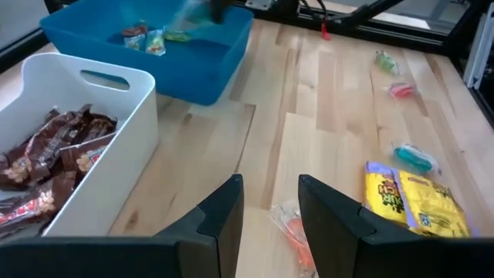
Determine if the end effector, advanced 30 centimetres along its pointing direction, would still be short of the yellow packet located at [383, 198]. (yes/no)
No.
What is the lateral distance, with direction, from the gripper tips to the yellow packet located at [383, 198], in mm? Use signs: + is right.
+134
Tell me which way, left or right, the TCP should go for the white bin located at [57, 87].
left
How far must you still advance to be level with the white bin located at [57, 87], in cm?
18.5
